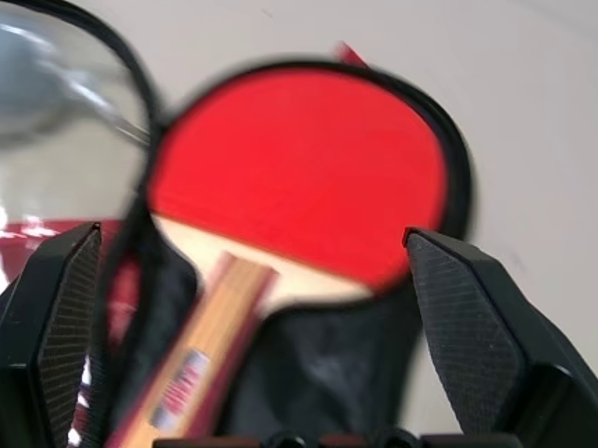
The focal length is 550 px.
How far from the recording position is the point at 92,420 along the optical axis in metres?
0.207

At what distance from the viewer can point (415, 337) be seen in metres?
0.234

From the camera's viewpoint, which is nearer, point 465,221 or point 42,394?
point 42,394

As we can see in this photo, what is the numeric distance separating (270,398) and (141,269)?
0.261 feet

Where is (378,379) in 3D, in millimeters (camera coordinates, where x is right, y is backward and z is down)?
(31, -223, 61)

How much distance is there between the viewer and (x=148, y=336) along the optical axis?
222 mm

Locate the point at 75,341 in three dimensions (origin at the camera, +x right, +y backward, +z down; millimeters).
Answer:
(-41, -97, 21)

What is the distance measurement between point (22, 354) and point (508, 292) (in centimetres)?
7.9

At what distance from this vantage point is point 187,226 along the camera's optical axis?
24.6 cm

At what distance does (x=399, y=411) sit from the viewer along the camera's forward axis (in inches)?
8.80

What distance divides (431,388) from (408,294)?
0.039 metres

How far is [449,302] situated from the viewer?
0.370 ft

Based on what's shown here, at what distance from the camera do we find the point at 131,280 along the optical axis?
0.777ft

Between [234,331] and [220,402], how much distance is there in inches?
1.09

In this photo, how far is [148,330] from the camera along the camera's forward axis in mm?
224

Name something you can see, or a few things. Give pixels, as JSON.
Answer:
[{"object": "paddle", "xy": [299, 188]}]
